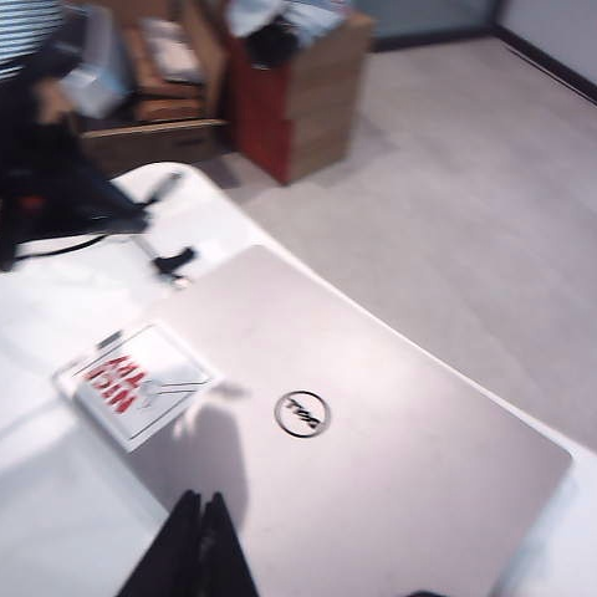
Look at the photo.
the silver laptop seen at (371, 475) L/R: right
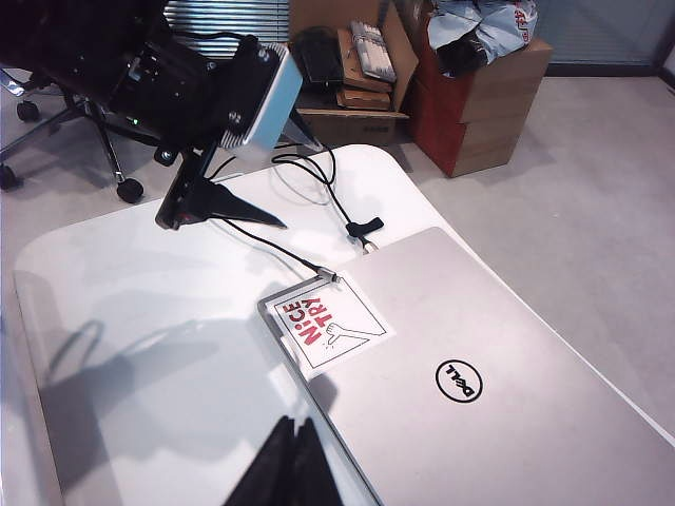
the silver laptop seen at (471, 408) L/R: right
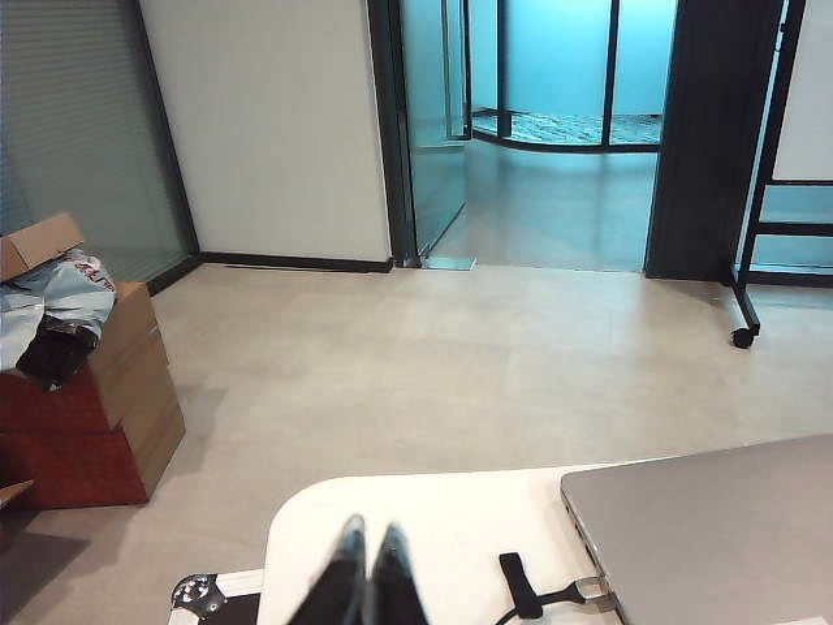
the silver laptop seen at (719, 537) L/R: right
